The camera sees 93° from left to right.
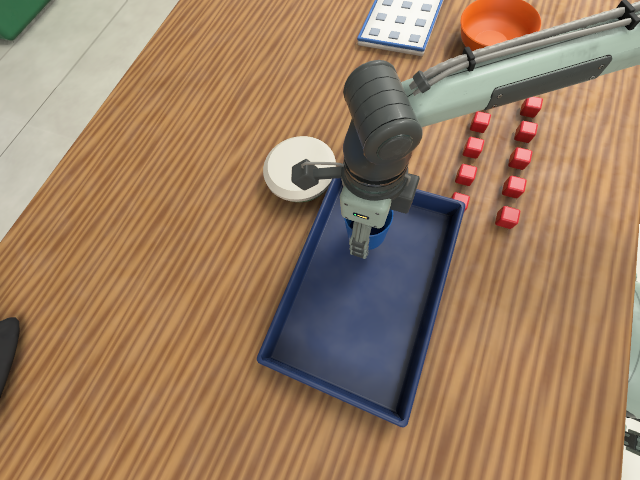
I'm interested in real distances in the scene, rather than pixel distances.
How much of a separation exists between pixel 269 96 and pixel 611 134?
2.167ft

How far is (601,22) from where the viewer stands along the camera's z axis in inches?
8.75

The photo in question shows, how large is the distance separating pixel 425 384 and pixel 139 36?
2611 millimetres

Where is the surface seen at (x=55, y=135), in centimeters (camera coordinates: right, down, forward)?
(-156.3, -61.7, 180.4)

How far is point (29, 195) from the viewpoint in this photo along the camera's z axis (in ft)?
5.477

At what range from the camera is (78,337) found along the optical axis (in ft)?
1.731

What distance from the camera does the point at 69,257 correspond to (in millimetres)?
584

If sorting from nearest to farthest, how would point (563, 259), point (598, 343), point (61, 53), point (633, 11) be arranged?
1. point (633, 11)
2. point (598, 343)
3. point (563, 259)
4. point (61, 53)

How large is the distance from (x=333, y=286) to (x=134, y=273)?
366 millimetres

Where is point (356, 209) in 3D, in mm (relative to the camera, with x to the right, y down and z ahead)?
(39, -32, 323)

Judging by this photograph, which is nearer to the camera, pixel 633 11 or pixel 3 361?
pixel 633 11

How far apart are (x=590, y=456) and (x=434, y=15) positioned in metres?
0.834

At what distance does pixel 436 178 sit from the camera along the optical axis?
559 mm

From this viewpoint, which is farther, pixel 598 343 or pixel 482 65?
pixel 598 343

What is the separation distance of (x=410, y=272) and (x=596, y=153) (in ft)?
1.322

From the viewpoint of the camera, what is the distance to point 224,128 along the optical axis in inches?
25.69

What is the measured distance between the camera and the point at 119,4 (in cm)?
218.0

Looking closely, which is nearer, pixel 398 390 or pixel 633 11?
pixel 633 11

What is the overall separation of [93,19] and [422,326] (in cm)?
295.9

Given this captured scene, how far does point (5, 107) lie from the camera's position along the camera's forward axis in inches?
76.16

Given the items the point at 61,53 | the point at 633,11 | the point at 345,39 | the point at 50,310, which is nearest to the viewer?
the point at 633,11

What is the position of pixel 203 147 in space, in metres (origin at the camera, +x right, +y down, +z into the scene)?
(-0.245, -0.194, 0.641)

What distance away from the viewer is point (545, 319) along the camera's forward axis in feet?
1.507
